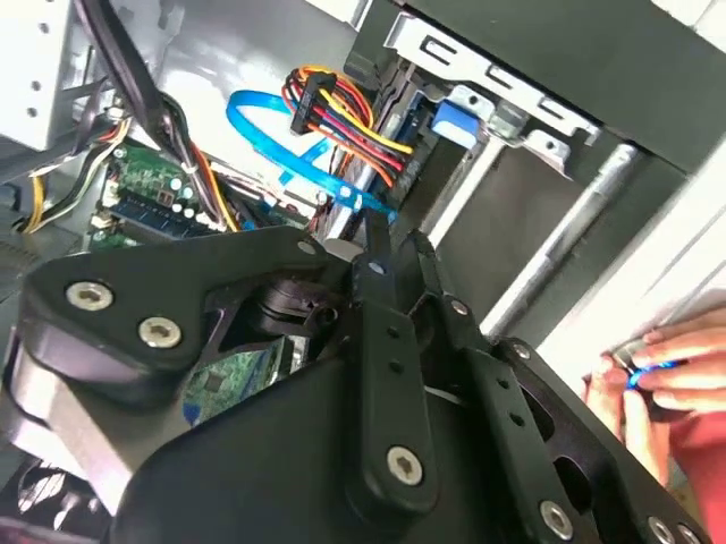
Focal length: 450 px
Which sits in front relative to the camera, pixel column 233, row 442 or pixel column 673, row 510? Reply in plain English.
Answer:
Looking at pixel column 233, row 442 and pixel column 673, row 510, the camera sits closer to pixel column 233, row 442.
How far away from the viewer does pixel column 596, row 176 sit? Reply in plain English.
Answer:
Pixel column 596, row 176 has a depth from the camera of 166 mm.
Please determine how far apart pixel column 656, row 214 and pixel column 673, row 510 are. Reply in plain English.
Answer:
The actual distance between pixel column 656, row 214 and pixel column 673, row 510 is close to 121 mm.
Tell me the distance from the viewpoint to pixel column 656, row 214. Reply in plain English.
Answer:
Along the camera's viewing axis, pixel column 656, row 214 is 169 mm out.
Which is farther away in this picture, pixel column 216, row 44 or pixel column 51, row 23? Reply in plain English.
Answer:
Between pixel column 216, row 44 and pixel column 51, row 23, the more distant from the lens is pixel column 216, row 44.
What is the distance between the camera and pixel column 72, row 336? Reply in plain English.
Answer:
The range from the camera to pixel column 72, row 336 is 61 mm.
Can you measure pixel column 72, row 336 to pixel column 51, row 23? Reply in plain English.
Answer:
The Euclidean distance from pixel column 72, row 336 to pixel column 51, row 23 measures 141 mm.
